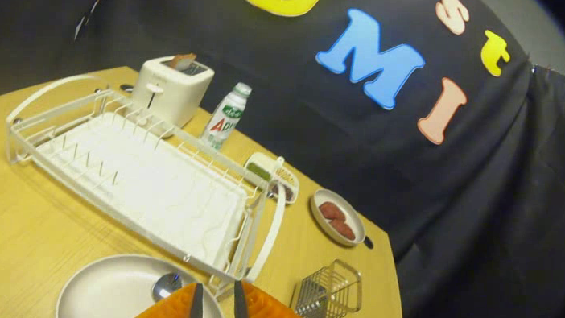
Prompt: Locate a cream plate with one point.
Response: <105, 298>

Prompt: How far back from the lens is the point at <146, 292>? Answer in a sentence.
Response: As far as I can tell, the point at <146, 292> is 22.6 centimetres from the camera.

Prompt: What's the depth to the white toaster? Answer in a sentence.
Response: Looking through the camera, the white toaster is about 45.1 centimetres away.

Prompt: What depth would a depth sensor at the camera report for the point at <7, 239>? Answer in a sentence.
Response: Along the camera's viewing axis, the point at <7, 239> is 15.8 centimetres out.

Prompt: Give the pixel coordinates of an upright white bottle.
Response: <226, 117>

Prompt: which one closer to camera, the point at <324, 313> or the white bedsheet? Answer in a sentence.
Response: I can't see the white bedsheet here.

